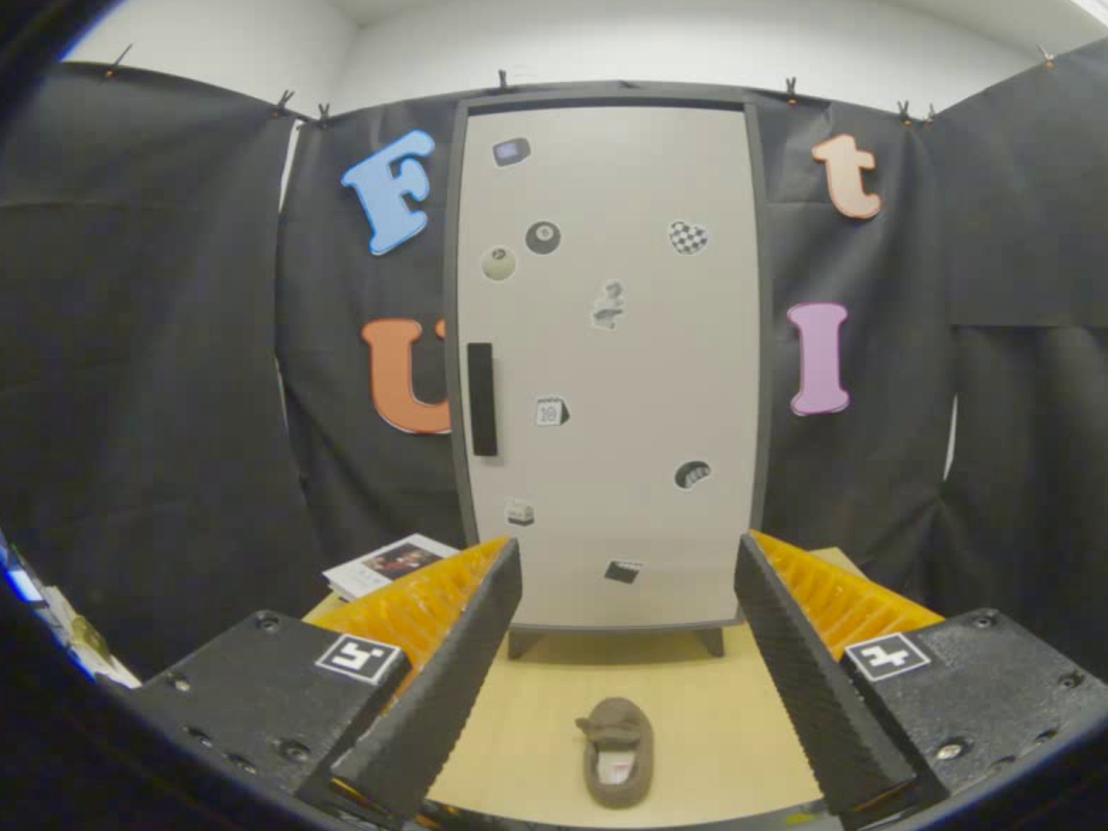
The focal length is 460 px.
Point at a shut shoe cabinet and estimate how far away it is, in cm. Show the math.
Location: (613, 373)
Edge pixels: (446, 368), (763, 368)
Size in the image = 763 - 446 = 317 px
Actual size ≈ 37.2 cm
Depth = focal length · actual size / size in the image = 460 · 37.2 / 317 = 54.0 cm
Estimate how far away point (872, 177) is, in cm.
105.6
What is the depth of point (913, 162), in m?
1.05
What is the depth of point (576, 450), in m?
0.54
